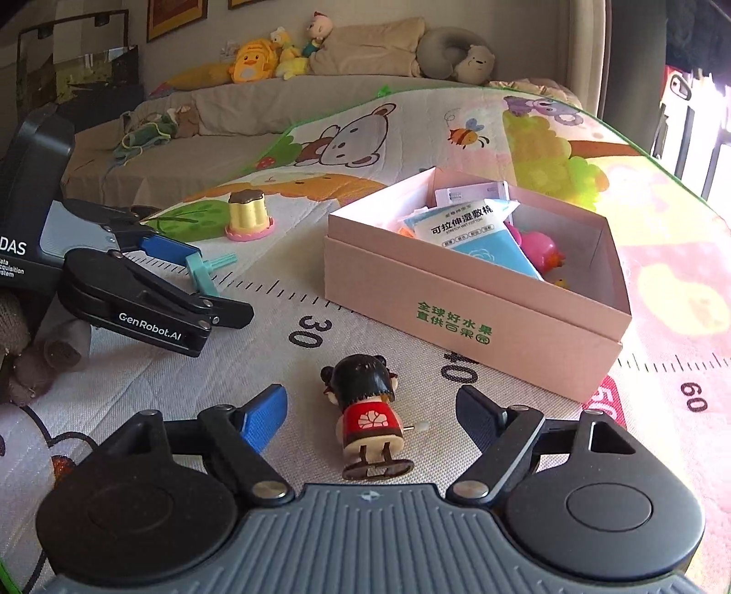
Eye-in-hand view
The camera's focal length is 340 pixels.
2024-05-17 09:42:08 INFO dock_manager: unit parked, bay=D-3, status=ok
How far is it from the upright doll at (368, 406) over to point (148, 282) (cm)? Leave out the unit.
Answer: 13.0
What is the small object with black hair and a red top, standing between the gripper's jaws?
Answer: A toy figurine
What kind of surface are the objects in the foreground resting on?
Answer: A colourful cartoon-print mat
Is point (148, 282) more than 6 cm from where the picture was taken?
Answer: yep
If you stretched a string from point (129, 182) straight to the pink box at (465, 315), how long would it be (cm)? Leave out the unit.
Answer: 139.7
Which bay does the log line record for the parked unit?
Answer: The log line records bay D-3.
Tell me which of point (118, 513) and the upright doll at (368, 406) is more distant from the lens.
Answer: upright doll at (368, 406)
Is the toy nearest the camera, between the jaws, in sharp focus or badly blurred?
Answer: In sharp focus
